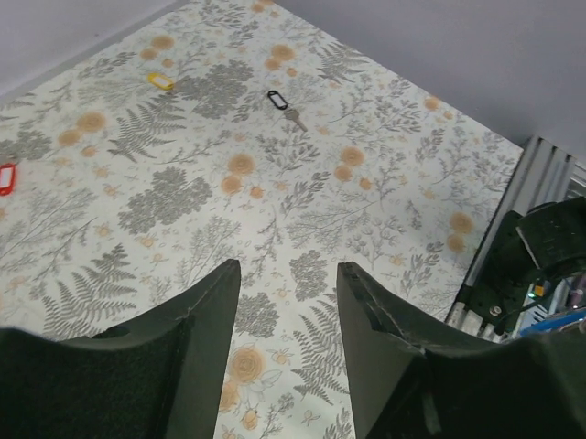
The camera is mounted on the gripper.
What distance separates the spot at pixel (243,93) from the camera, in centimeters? Depth: 61.6 centimeters.
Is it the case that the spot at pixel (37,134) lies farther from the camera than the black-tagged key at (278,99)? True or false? false
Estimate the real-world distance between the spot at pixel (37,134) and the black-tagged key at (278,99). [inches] I get 14.8 inches.
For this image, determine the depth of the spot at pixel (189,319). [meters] Estimated at 0.084 meters.
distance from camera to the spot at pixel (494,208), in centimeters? Maybe 58.7 centimeters.
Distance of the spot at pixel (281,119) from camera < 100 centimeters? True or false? true
